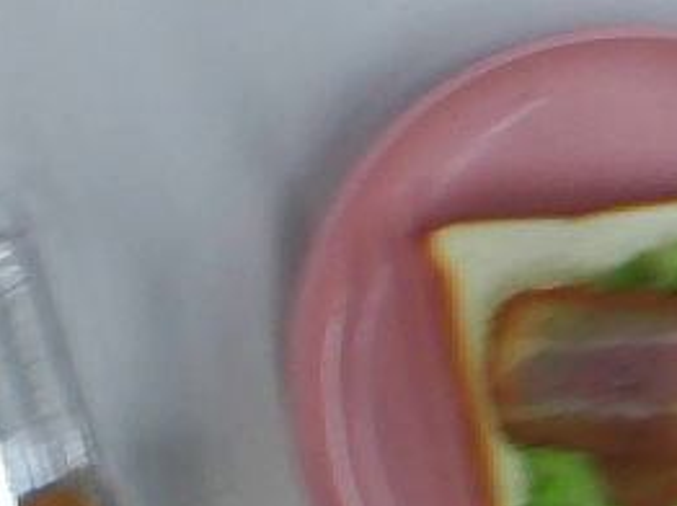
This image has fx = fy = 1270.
As the crow flies, the point at 202,450 to the plate at 373,354 is 2.1 in.
The distance between the lens and the plate at 373,354 is 14.2 in.
The point at 148,290 is at a depth of 14.1 in.
The distance from the point at 148,290 to the point at 518,321 is 4.0 in.
The segment joining the point at 290,163 and the point at 344,73 has a length of 1.2 in.
